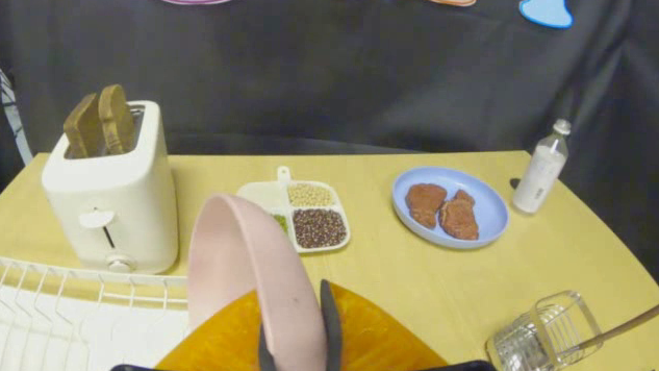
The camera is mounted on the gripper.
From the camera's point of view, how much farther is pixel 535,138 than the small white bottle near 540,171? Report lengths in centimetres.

32.1 cm.

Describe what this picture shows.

A gripper with orange fingers holds a pink dish over a yellowish table with a toaster, a divided tray, a blue plate of brown food, a bottle and part of a white wire rack.

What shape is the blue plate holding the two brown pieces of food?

Round

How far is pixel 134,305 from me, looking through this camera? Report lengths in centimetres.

31.5 cm.

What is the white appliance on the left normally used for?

Toasting bread

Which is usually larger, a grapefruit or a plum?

A grapefruit

